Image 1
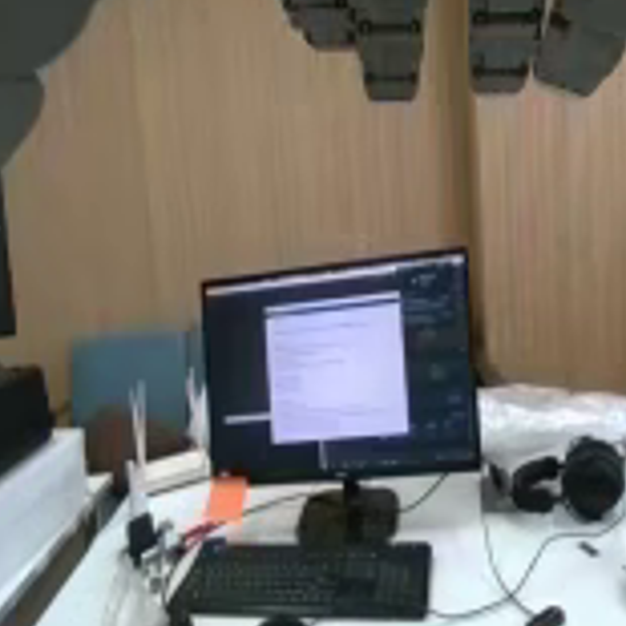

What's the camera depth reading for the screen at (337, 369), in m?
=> Roughly 1.11 m.
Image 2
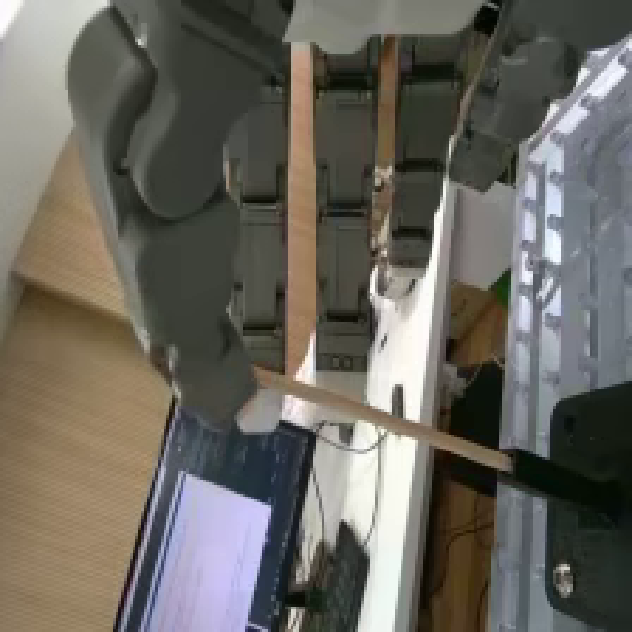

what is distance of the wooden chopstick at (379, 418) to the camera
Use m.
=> 0.15 m.
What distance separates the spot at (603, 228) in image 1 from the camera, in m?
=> Depth: 2.51 m.
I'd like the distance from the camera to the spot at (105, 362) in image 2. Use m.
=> Roughly 2.47 m from the viewpoint.
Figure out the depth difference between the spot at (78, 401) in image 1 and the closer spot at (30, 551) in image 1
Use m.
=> 1.55 m.
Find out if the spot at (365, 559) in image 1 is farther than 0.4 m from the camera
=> yes
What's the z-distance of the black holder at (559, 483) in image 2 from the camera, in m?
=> Close to 0.15 m.
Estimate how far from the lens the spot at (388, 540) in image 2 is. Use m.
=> Roughly 0.54 m.
